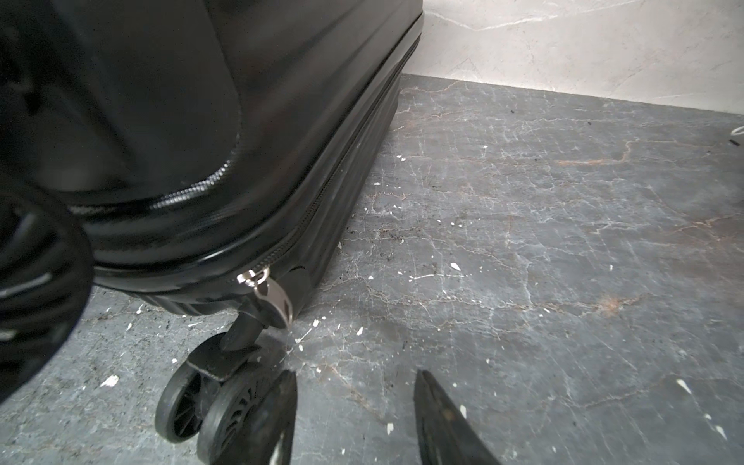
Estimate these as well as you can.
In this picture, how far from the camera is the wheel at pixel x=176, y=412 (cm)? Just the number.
13.9
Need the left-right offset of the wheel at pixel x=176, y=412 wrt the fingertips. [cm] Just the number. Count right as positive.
-9.8
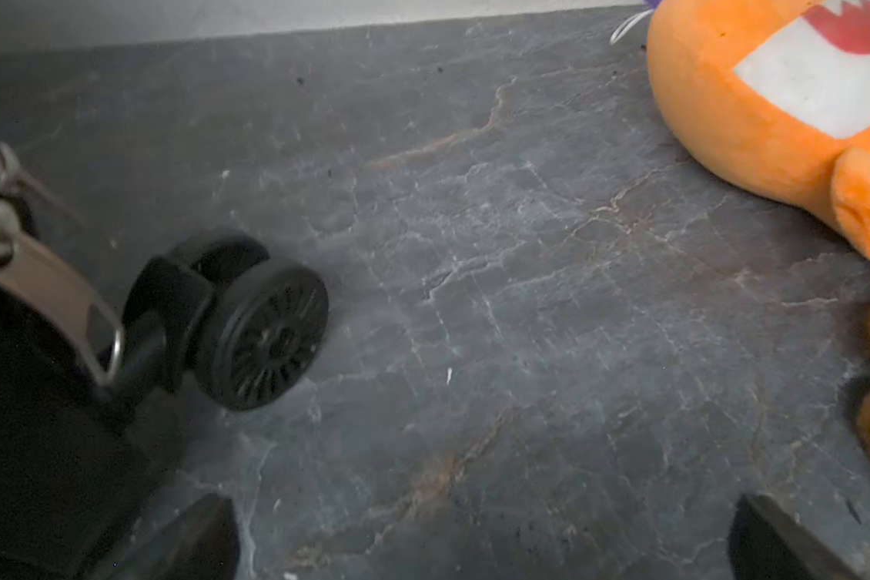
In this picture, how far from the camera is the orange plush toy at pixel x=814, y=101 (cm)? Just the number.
20.8
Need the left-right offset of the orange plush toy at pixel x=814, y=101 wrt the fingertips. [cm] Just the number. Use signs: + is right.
12.8
